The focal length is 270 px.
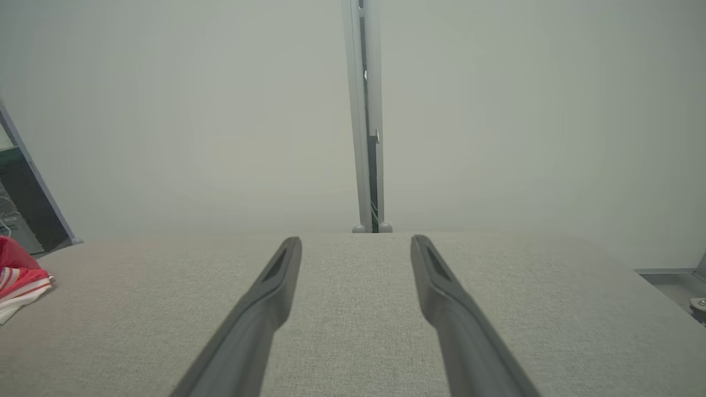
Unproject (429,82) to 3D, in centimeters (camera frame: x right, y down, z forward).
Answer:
(17.7, -31.3, 61.2)

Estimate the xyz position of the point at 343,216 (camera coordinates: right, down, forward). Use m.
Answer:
(-0.025, -0.012, 0.781)

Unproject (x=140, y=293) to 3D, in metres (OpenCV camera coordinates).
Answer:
(-0.284, 0.098, 0.360)

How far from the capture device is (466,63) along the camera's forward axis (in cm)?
58.6

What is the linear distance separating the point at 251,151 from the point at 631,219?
1.025 m

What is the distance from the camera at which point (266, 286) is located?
80 mm

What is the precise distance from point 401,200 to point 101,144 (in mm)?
843

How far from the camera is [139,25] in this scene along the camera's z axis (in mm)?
598

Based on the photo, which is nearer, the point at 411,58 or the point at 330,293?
the point at 330,293

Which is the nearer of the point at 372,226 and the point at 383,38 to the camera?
the point at 383,38

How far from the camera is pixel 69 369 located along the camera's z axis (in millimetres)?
258

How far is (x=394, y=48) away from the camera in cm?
59.0

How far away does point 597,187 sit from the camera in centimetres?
66.9

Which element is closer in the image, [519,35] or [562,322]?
[562,322]

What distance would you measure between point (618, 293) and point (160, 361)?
1.670ft

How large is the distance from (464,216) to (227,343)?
0.769 meters

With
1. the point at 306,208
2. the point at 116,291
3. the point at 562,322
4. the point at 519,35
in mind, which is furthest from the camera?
the point at 306,208

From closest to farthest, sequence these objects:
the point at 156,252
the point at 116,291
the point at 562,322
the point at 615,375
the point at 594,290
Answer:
the point at 615,375
the point at 562,322
the point at 594,290
the point at 116,291
the point at 156,252

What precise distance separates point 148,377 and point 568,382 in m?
0.370

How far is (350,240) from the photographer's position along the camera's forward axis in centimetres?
47.0

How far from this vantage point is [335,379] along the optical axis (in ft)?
0.767

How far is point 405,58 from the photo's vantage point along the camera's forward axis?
1.954 feet

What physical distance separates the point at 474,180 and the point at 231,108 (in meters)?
0.638
